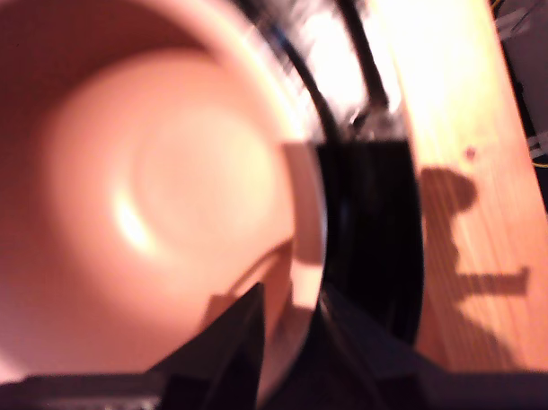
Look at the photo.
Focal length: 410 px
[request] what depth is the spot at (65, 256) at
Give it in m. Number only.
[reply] 0.181
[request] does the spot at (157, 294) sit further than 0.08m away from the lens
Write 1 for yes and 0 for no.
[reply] 1
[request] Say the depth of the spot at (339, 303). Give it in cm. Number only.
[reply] 11.2
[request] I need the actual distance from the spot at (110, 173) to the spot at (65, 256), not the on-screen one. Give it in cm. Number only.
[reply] 4.1
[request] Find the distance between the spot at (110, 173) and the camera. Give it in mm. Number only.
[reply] 182
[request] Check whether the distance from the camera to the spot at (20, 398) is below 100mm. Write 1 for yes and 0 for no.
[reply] 1
